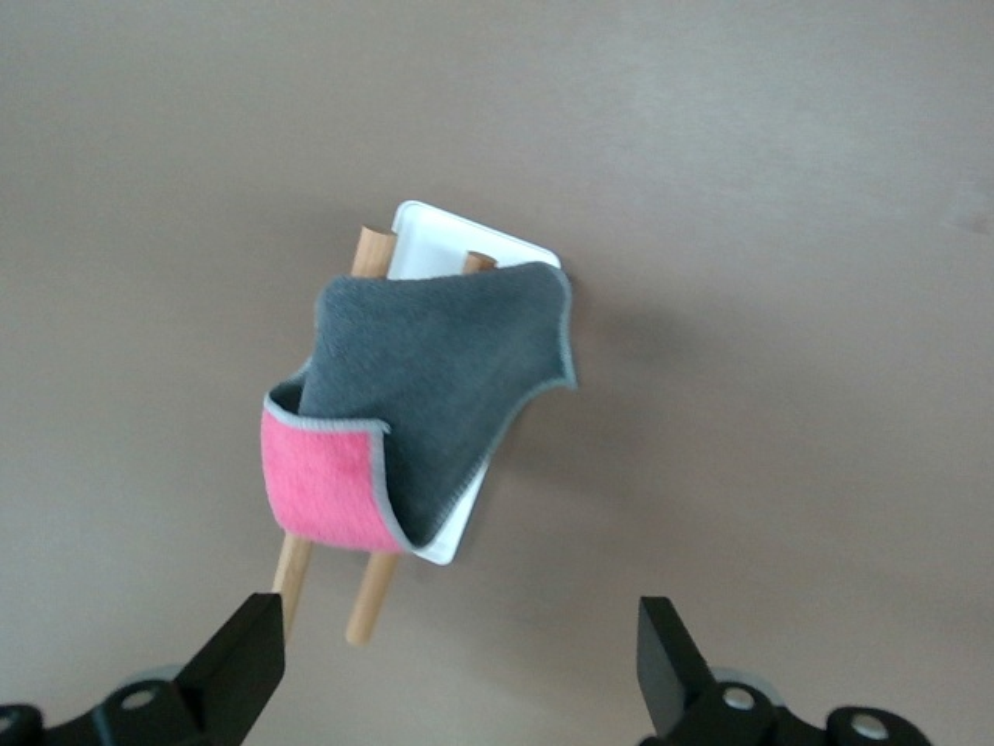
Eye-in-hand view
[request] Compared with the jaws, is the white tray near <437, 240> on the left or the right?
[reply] Confirmed: left.
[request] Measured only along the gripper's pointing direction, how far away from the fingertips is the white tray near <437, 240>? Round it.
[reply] Estimated 22 centimetres.
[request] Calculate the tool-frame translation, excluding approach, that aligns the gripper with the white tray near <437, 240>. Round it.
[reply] Shift 3 centimetres left and 13 centimetres up.
